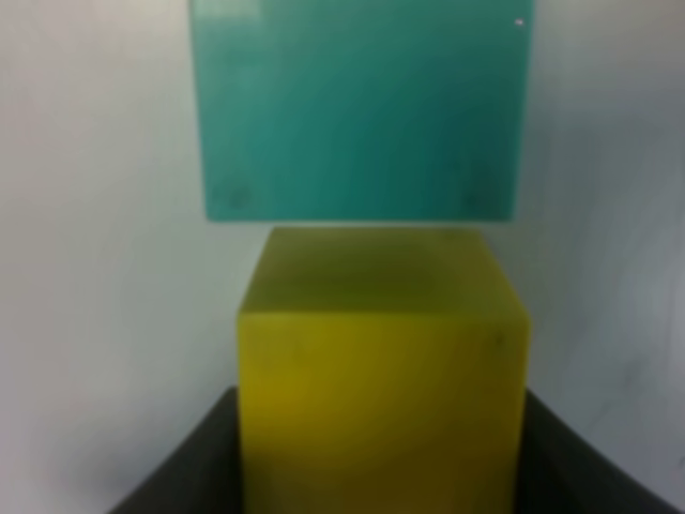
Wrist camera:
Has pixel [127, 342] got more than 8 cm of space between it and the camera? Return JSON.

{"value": true}

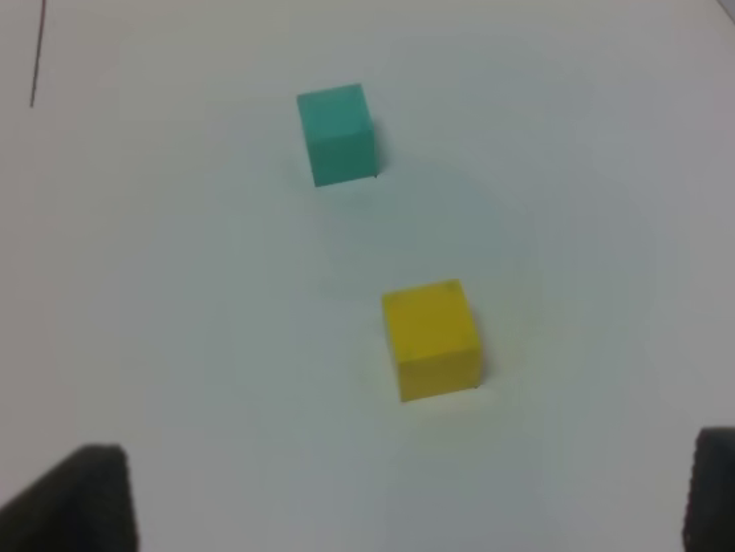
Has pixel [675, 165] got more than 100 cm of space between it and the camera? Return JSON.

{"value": false}

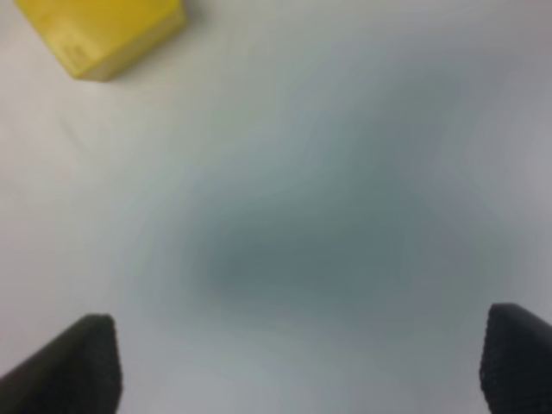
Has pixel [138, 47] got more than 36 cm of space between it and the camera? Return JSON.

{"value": false}

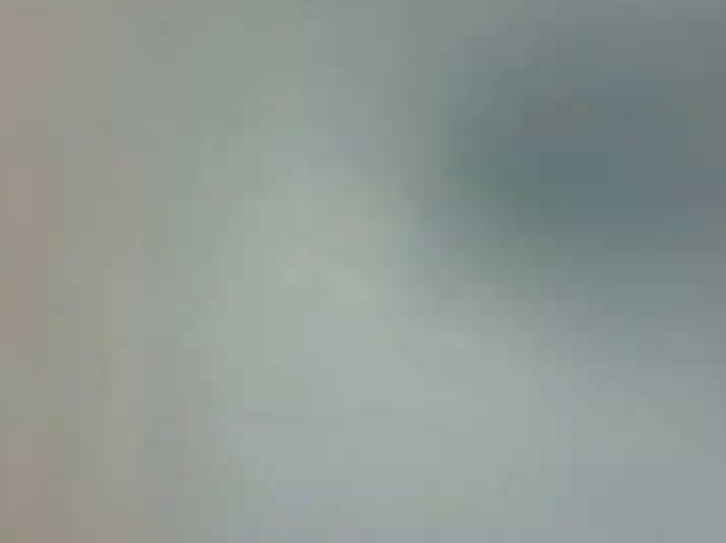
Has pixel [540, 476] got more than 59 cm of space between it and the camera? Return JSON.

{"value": false}

